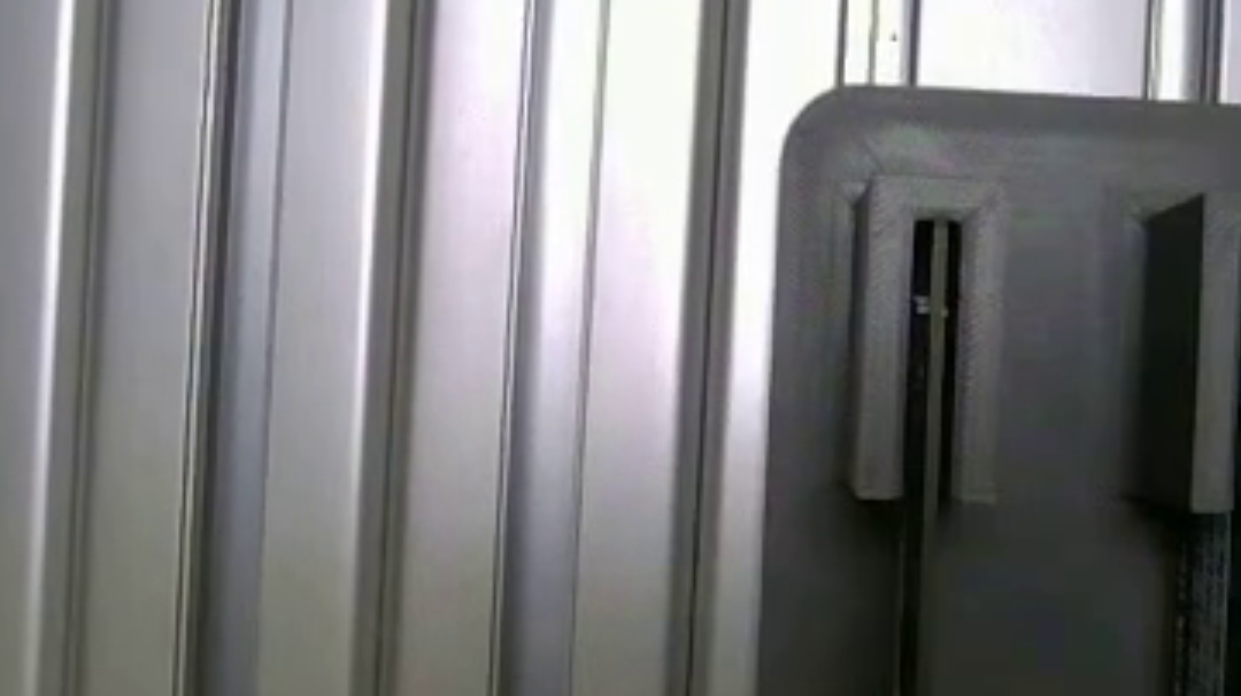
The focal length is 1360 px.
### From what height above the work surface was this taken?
17.4 cm.

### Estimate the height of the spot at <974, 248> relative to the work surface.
3.3 cm.

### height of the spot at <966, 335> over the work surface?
3.3 cm.

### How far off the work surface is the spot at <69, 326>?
0.0 cm.

